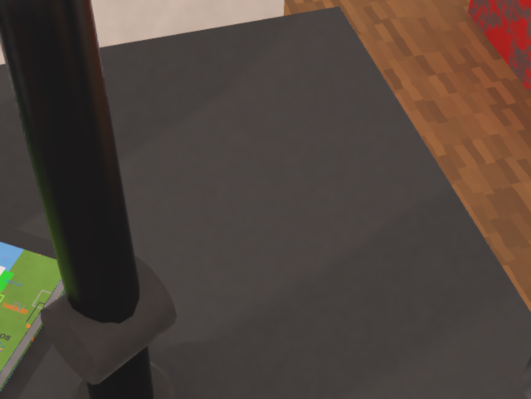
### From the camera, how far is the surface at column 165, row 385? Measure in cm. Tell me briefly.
Somewhere near 63.2cm.

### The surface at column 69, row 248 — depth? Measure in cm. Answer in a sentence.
I'd estimate 48.2cm.

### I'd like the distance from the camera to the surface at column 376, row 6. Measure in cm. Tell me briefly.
Approximately 234.5cm.

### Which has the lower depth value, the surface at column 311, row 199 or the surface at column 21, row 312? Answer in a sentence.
The surface at column 21, row 312 is closer.

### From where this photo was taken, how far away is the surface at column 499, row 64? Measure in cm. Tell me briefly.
Depth: 220.0cm.

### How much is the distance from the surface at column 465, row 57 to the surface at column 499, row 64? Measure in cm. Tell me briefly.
Around 8.3cm.

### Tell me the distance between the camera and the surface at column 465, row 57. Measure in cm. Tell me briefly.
Roughly 221.4cm from the viewpoint.

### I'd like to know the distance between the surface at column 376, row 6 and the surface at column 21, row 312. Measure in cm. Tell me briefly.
Around 181.1cm.

